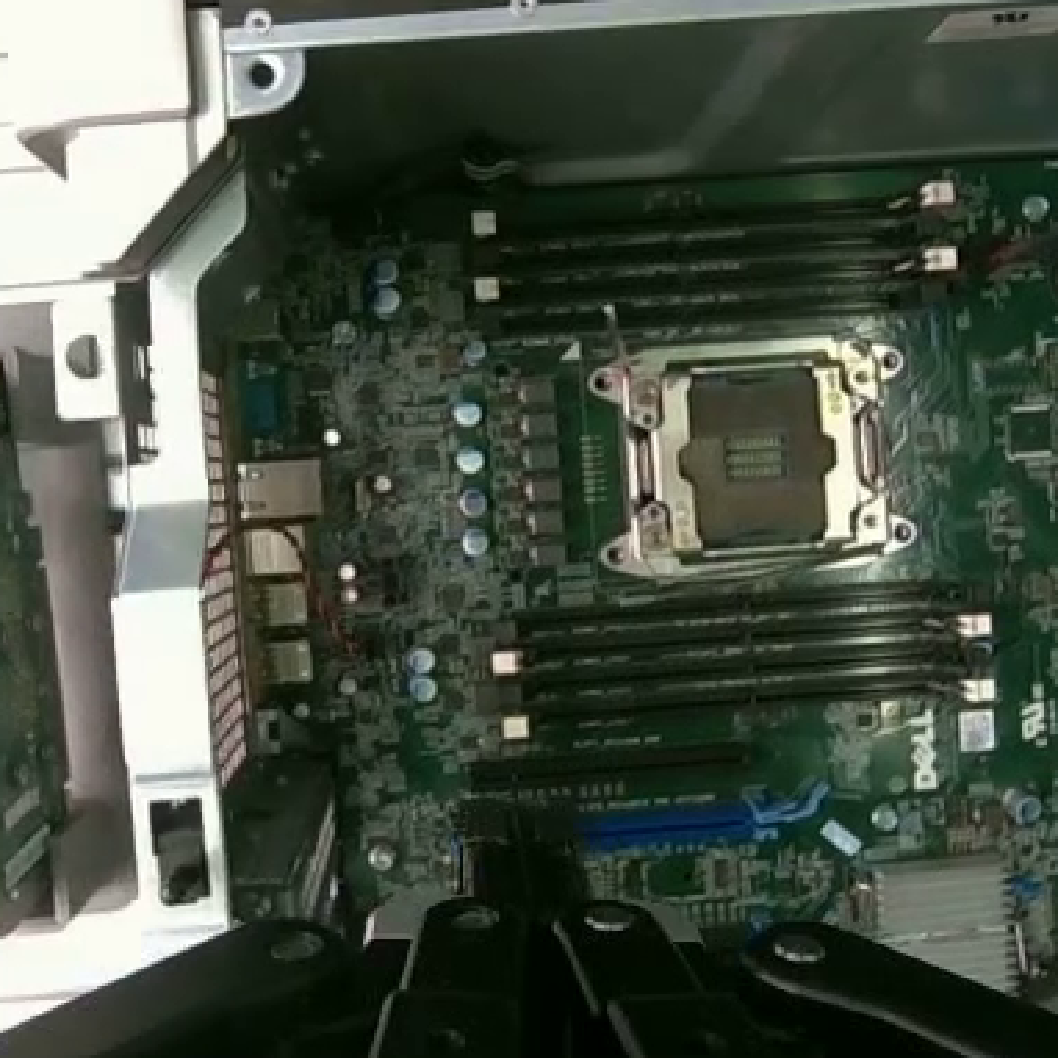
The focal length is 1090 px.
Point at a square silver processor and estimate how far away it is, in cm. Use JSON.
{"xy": [757, 472], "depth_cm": 35.1}
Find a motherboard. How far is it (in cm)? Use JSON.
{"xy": [724, 522], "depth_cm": 35.1}
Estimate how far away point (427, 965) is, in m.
0.096
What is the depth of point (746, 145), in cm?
33.0
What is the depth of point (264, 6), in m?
0.203
